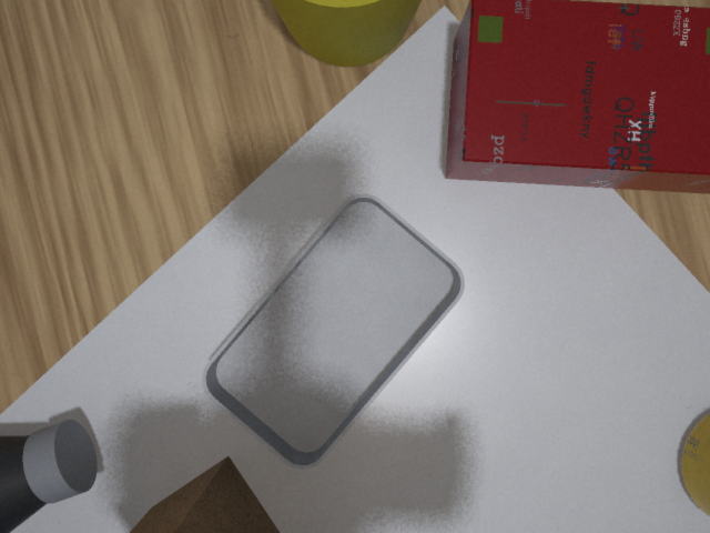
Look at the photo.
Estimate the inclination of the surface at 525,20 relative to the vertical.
90°
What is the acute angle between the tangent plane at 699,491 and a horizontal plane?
90°
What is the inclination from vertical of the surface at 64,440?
0°
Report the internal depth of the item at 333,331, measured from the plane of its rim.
0.7 inches
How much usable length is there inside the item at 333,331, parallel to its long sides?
4.1 inches
